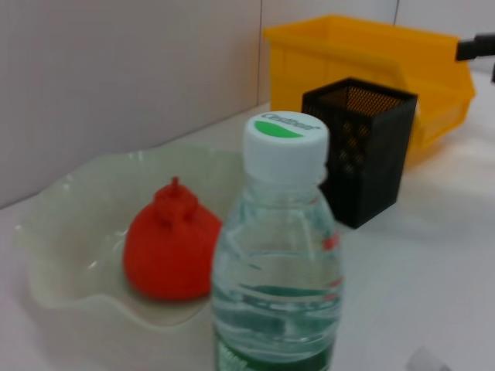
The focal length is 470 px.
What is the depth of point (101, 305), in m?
0.334
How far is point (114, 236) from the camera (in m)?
0.403
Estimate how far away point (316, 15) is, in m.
0.704
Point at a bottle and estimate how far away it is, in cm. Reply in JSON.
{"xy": [278, 270], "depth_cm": 19.0}
